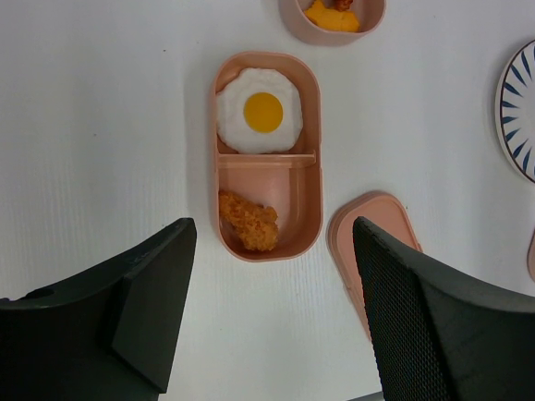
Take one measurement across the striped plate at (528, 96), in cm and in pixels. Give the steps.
Real size: about 17.5 cm
Opposite edges: (527, 44), (527, 177)
Apparent size = 177 - 44 = 133 px
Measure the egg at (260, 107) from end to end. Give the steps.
Real size: about 8.2 cm
Opposite edges: (260, 68), (260, 152)
Apparent size = 152 - 68 = 84 px
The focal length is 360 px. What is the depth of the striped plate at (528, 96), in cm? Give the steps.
Depth = focal length * real size / apparent size = 360 * 17.5 / 133 = 47.4 cm
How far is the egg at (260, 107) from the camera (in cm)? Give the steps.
Depth = focal length * real size / apparent size = 360 * 8.2 / 84 = 35.1 cm
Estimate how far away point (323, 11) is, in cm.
36.7
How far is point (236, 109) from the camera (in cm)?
34.6
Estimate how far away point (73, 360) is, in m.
0.064
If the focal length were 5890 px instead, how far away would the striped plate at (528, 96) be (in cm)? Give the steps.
Depth = focal length * real size / apparent size = 5890 * 17.5 / 133 = 775.0 cm
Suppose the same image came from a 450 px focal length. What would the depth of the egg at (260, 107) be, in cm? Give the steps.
Depth = focal length * real size / apparent size = 450 * 8.2 / 84 = 43.9 cm
